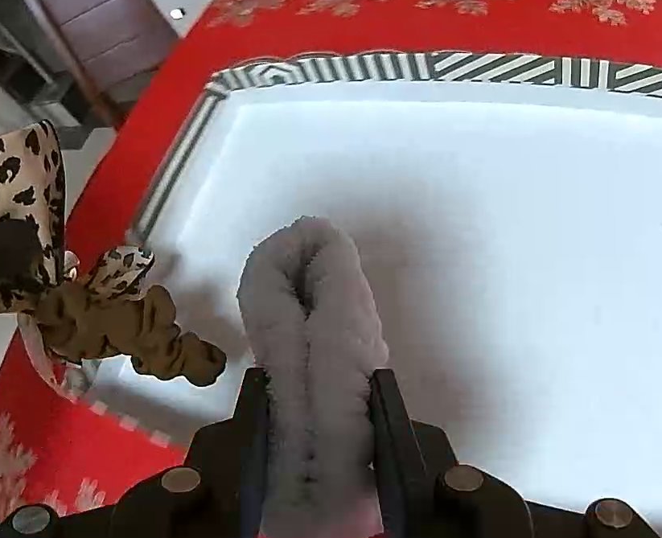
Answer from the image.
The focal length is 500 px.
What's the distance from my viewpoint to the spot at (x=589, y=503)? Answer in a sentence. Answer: It's roughly 16.2 cm from the lens.
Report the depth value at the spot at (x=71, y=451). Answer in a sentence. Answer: That's 25.3 cm.
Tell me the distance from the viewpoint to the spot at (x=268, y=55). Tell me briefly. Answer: Roughly 36.6 cm from the viewpoint.
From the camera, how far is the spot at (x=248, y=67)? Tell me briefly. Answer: Roughly 30.2 cm from the viewpoint.
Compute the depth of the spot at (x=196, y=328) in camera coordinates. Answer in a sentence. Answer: That's 26.2 cm.
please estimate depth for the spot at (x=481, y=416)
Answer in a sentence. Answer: It's 19.4 cm away.
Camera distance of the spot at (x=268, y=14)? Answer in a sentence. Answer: It's 40.0 cm away.
